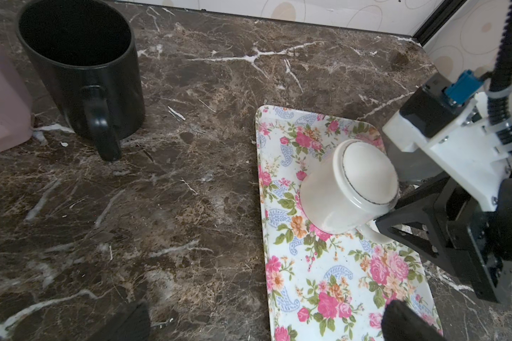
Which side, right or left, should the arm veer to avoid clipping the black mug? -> right
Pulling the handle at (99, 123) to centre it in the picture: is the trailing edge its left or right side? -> left
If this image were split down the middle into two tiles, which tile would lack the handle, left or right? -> right
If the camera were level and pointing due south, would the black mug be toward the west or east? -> east
